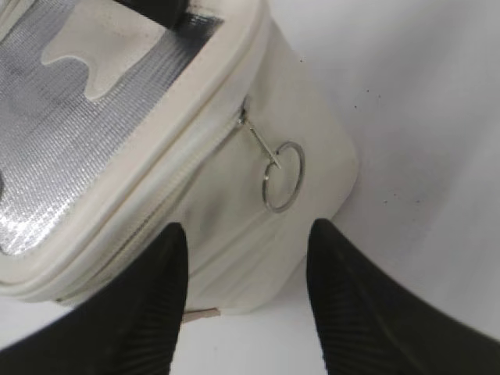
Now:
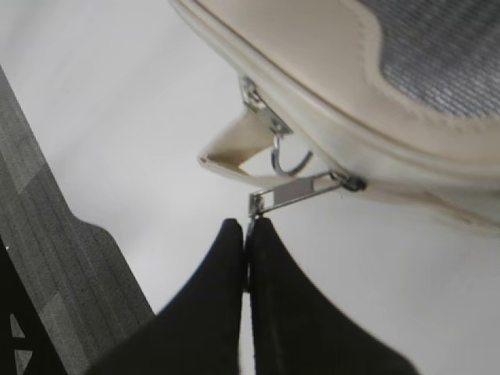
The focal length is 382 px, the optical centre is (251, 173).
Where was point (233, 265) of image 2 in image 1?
on the gripper
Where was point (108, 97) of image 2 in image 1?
out of view
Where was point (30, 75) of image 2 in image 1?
out of view
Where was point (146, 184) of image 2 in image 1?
out of view
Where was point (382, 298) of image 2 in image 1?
out of view
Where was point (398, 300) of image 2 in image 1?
out of view
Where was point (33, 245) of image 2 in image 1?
out of view
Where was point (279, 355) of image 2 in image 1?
on the gripper
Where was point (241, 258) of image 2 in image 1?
on the gripper
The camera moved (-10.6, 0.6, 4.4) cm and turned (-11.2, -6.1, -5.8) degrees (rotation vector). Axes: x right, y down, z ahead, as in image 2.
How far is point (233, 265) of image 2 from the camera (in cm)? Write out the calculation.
Same point in image 1: it moves with the camera, so can't triangulate
Depth by eye ≈ 9.1 cm
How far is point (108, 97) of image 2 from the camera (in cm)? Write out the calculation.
Same point in image 1: out of view, so can't triangulate
Depth by eye ≈ 36.9 cm
